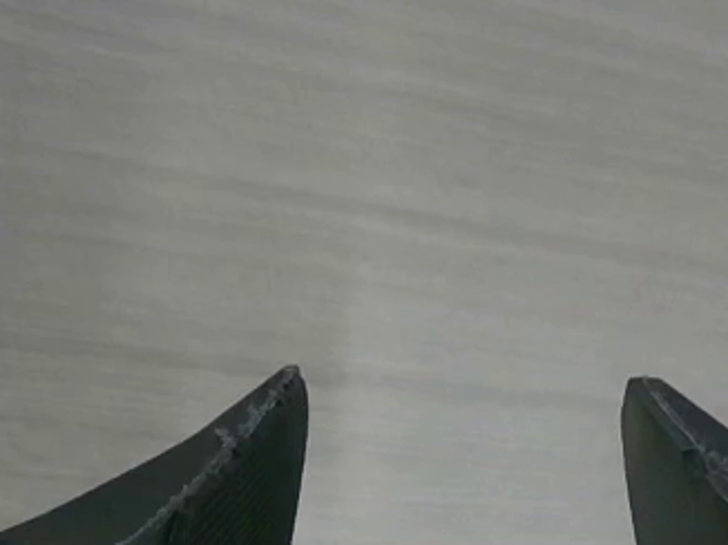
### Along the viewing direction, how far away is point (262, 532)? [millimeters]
The camera is 118 mm from point (262, 532).

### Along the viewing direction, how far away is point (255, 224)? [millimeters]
The camera is 333 mm from point (255, 224).

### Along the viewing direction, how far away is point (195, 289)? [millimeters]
The camera is 327 mm from point (195, 289).

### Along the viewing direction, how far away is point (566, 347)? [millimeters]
The camera is 350 mm from point (566, 347).

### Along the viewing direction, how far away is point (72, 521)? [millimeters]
The camera is 89 mm from point (72, 521).

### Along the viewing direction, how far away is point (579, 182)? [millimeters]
The camera is 357 mm from point (579, 182).

